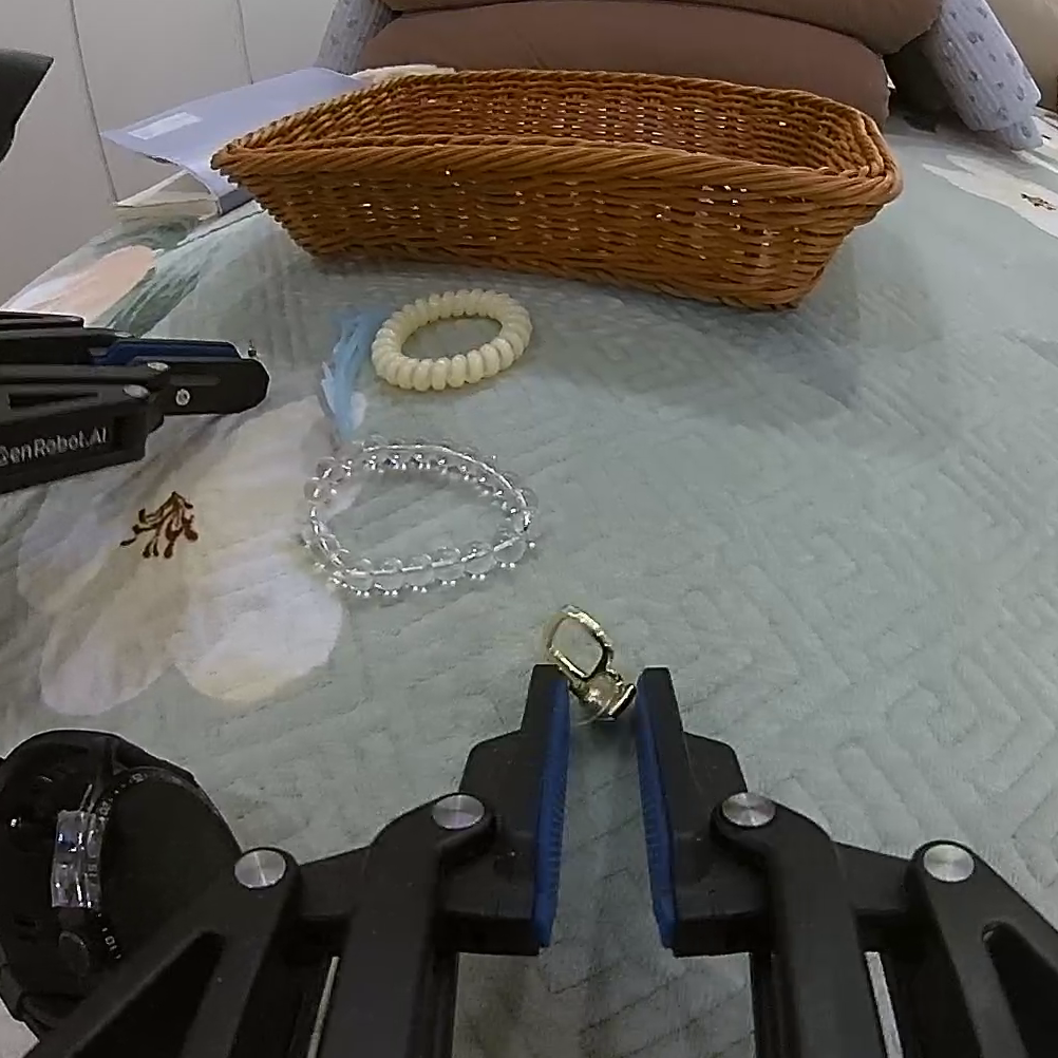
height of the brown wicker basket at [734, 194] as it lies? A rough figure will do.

7 cm

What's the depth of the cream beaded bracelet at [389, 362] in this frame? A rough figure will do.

20 cm

